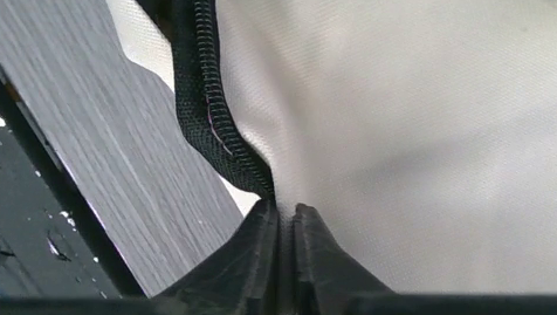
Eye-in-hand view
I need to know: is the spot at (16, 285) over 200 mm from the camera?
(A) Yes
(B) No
A
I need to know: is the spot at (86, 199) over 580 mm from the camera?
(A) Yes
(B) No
B
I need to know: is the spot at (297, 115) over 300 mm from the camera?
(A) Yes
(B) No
B
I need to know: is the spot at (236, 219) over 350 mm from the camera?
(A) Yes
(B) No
B
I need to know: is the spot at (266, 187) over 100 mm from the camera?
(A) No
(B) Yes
B
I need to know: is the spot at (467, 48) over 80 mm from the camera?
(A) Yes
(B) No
A
